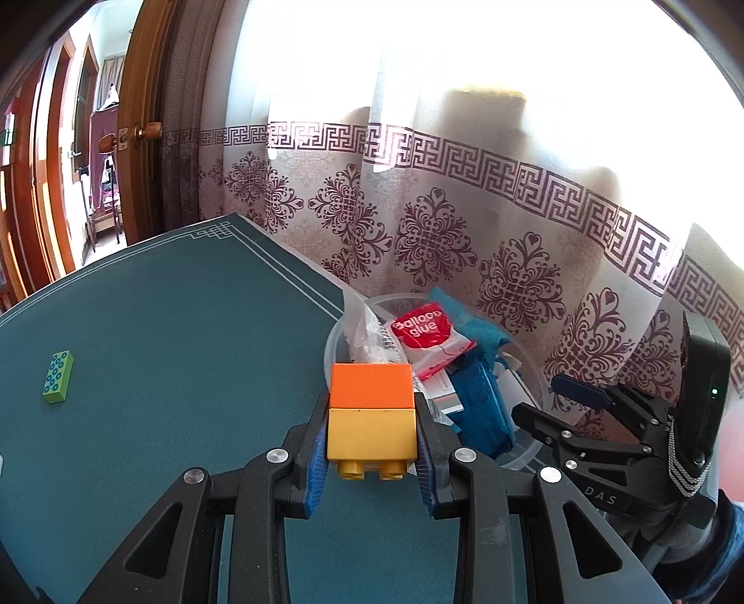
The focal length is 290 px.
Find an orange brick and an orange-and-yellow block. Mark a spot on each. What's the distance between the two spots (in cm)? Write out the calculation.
Orange brick: pixel (357, 384), depth ≈ 10.7 cm
Orange-and-yellow block: pixel (373, 411), depth ≈ 10.0 cm
Offset across the image ≈ 1.0 cm
Depth offset = 10.7 - 10.0 = 0.7 cm
Distance = sqrt(offset across the image^2 + depth offset^2) = sqrt(1.0^2 + 0.7^2) = 1.2 cm
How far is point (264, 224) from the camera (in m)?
0.490
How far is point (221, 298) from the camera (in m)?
0.317
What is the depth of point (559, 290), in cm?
28.3
